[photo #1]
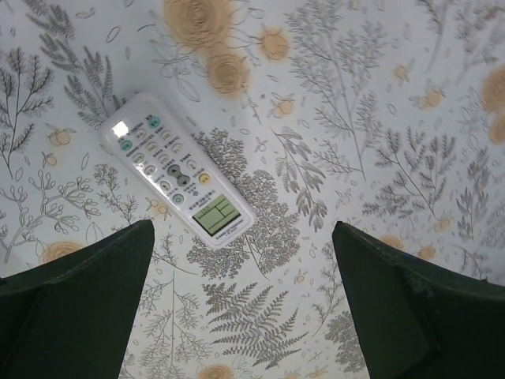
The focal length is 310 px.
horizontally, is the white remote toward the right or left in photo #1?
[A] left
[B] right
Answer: [A]
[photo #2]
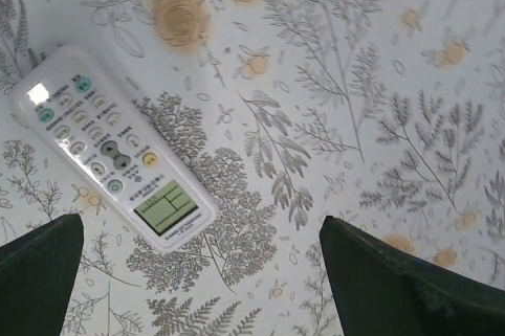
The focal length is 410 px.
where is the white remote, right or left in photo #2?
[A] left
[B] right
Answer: [A]
